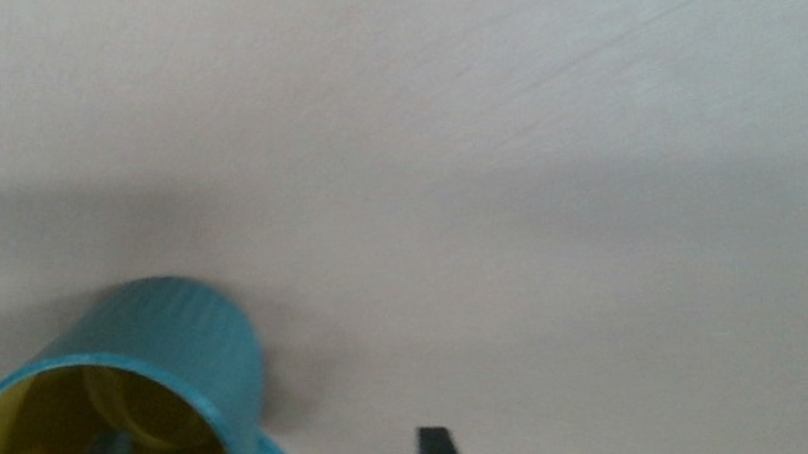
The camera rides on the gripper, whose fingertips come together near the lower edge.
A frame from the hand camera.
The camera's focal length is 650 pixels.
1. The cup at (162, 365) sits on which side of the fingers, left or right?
Left
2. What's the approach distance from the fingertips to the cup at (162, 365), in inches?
Approx. 0.5 inches
